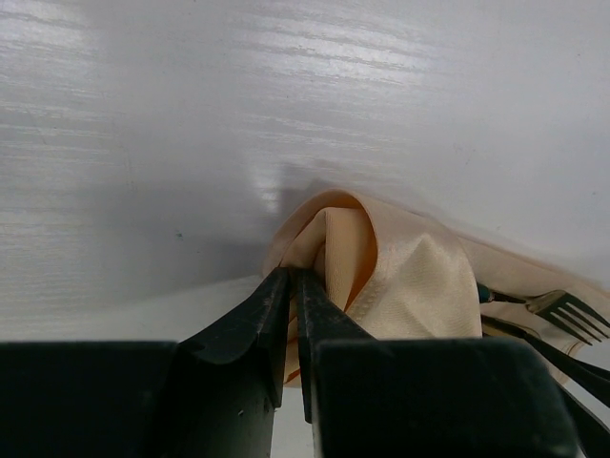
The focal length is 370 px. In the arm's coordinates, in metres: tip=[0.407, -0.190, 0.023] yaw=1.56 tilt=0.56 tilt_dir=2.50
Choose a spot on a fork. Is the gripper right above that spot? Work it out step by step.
Fork: pixel (559, 307)
Going straight down, the gripper lands at: (286, 264)
Error right in the image ≈ 0.164 m
Error up in the image ≈ -0.056 m
Image right, in the arm's axes = (cos(yaw), sin(yaw)) = (cos(1.56), sin(1.56)) = (0.011, 1.000)
Image up, in the arm's axes = (-sin(yaw), cos(yaw)) = (-1.000, 0.011)
Move = error right · image right + error up · image up = 0.164 · (0.011, 1.000) + (-0.056) · (-1.000, 0.011) = (0.058, 0.163) m
New position = tip + move = (0.407, -0.190) + (0.058, 0.163) = (0.465, -0.027) m
Length of the move = √(0.058² + 0.163²) = 0.173 m
Lined up (within 0.02 m)? 0.173 ≥ 0.02, so no
